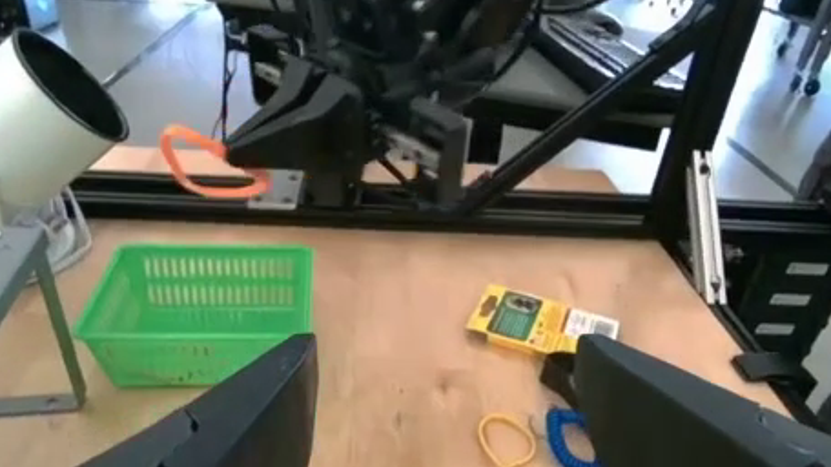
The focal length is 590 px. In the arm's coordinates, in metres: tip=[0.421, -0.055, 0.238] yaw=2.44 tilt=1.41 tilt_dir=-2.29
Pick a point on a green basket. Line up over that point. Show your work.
Green basket: at (194, 307)
Where the gripper would land: below the image
Error right in the image ≈ -0.161 m
Error up in the image ≈ 0.317 m
Image right, in the arm's axes = (cos(yaw), sin(yaw)) = (cos(2.44), sin(2.44)) = (-0.764, 0.645)
Image up, in the arm's axes = (-sin(yaw), cos(yaw)) = (-0.645, -0.764)
Move = error right * image right + error up * image up = -0.161 * (-0.764, 0.645) + 0.317 * (-0.645, -0.764) = (-0.081, -0.346) m
New position = tip + move = (0.421, -0.055) + (-0.081, -0.346) = (0.340, -0.401) m
Length of the move = sqrt((-0.081)^2 + (-0.346)^2) = 0.355 m
Lined up before the move (within 0.02 m)? 0.355 >= 0.02, so no
